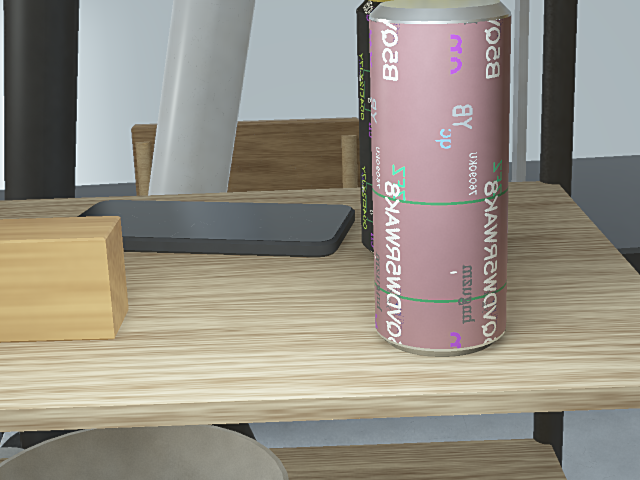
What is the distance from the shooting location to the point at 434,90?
401 millimetres

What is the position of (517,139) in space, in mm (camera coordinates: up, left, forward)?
(354, -695, 3925)

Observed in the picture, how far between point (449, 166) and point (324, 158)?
1.66 meters

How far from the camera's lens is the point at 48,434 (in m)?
1.05

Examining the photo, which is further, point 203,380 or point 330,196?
point 330,196

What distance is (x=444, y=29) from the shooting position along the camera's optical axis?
394 mm

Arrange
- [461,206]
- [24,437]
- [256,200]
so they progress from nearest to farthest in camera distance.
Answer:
[461,206] → [256,200] → [24,437]

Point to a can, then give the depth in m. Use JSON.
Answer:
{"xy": [440, 173], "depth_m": 0.410}

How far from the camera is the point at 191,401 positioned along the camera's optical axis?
0.41 meters

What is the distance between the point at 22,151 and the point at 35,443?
0.948 feet

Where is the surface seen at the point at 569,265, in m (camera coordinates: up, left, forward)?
(-0.012, -0.120, 0.536)

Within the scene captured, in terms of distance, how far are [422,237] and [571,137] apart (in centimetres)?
29.0

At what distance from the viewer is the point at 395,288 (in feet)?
1.42

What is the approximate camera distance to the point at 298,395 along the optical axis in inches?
16.00

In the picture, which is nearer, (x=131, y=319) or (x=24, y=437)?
(x=131, y=319)

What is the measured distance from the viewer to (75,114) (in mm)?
968

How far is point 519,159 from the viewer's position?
3.95 metres

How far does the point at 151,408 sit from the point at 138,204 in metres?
0.25
